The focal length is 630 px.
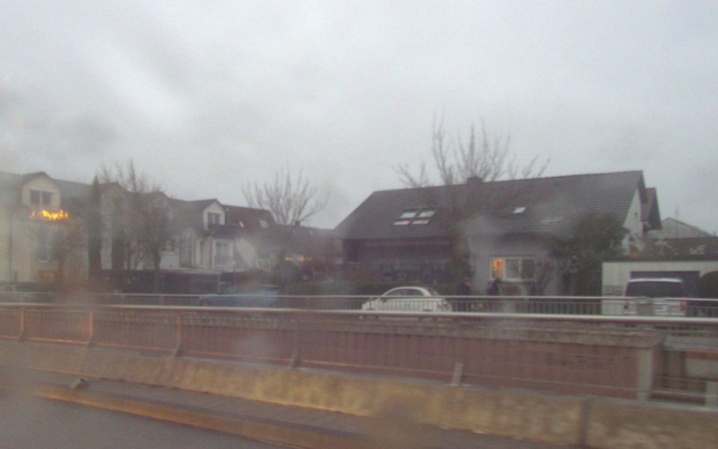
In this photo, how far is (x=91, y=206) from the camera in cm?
3932

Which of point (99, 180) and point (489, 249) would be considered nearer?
point (489, 249)

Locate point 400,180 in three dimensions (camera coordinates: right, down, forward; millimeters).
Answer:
(1055, -1117, 16918)

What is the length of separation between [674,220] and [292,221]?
4630 cm

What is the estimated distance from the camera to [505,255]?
36014mm

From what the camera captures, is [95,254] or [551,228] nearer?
[551,228]

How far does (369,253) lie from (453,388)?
27.6m

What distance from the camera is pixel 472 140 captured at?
1637 centimetres

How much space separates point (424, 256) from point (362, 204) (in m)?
7.37

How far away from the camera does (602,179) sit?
38.3 metres

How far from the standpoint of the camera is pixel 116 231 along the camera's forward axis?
126ft

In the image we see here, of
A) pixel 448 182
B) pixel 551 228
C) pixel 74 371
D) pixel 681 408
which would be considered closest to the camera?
pixel 74 371

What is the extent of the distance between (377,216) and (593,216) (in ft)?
50.1

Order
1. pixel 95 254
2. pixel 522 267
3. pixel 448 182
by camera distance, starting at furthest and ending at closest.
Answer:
pixel 95 254, pixel 522 267, pixel 448 182

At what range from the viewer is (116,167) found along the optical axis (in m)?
39.7

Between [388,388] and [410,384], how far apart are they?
64cm

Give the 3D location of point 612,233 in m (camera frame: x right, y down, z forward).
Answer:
(11.43, 0.45, 30.02)

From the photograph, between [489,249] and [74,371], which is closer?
[74,371]

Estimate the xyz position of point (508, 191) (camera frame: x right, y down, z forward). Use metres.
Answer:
(3.83, -0.79, 17.00)

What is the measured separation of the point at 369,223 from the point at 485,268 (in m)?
8.60

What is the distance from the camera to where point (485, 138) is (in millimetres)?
19021

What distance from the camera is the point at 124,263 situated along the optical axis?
38868 millimetres

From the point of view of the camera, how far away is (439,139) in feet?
61.2
